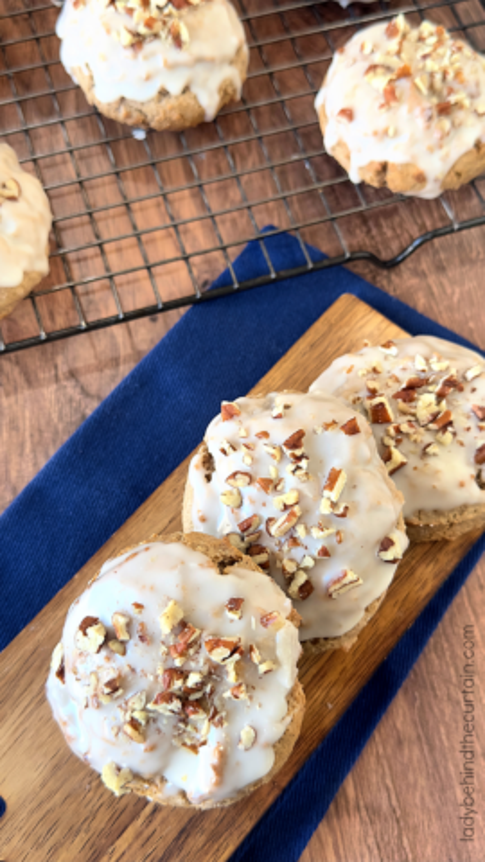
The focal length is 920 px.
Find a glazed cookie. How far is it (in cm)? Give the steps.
Location: (180, 674)
Endpoints: (169, 537), (194, 807)
Apparent size = √((194 − 169)² + (807 − 537)²) = 271 px
Physical size ≈ 7.3 cm
Depth = focal length × physical size ÷ apparent size = 920 × 7.3 ÷ 271 = 24.8 cm
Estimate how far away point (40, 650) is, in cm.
29.3
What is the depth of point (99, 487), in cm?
32.6
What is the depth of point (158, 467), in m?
0.33
